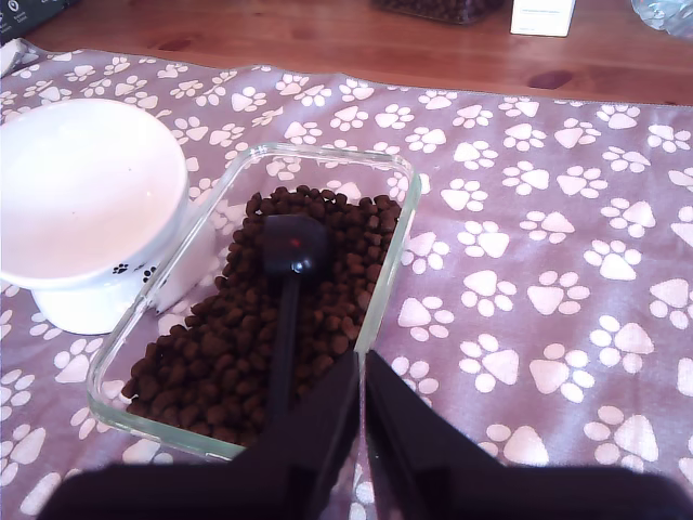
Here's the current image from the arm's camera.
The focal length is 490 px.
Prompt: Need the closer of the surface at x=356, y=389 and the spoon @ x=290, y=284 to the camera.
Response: I'd say the surface at x=356, y=389.

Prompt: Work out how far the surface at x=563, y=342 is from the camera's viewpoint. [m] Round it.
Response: 0.27 m, roughly.

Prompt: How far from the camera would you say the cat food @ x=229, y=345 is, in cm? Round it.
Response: 23 cm from the camera.

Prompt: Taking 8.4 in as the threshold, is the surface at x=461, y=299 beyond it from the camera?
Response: yes

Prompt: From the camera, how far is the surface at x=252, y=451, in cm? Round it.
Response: That's 8 cm.

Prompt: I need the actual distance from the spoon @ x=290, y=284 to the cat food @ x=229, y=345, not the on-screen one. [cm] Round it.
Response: They're about 4 cm apart.

